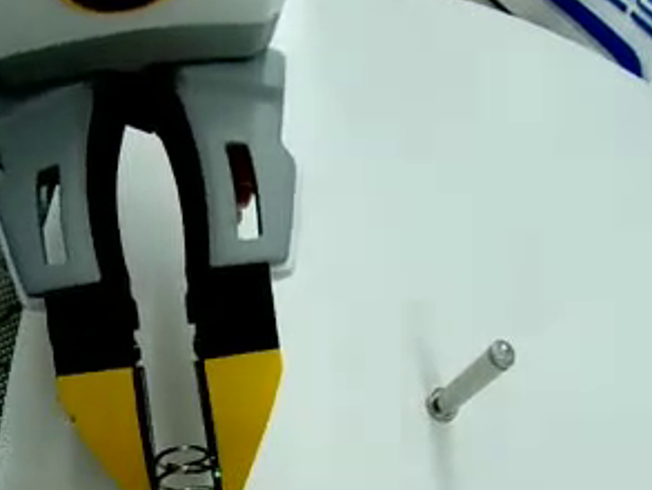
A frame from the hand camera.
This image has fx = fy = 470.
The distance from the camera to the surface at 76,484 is 151 mm.
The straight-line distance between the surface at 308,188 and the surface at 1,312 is 193 mm.
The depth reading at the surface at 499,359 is 170 mm.
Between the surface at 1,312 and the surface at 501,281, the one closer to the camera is the surface at 1,312.
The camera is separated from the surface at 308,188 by 288 mm.
